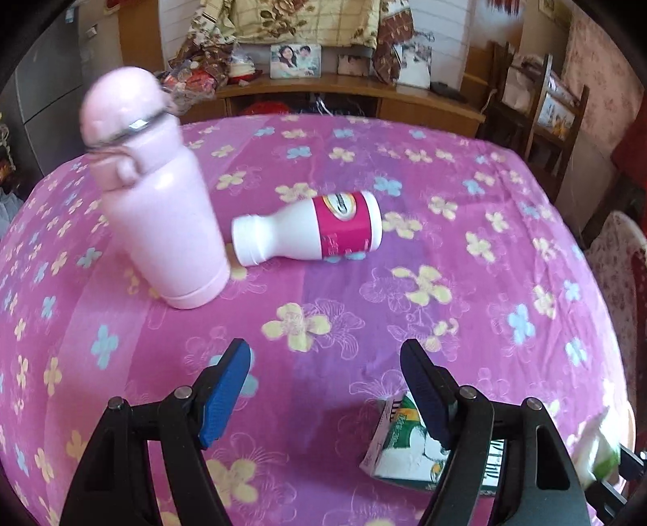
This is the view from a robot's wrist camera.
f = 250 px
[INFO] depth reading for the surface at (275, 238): 7.0 inches.
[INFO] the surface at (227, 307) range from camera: 6.9 inches.
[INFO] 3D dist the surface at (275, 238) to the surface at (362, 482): 6.8 inches.
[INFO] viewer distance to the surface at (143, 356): 5.6 inches.
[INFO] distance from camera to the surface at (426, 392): 3.1 inches.
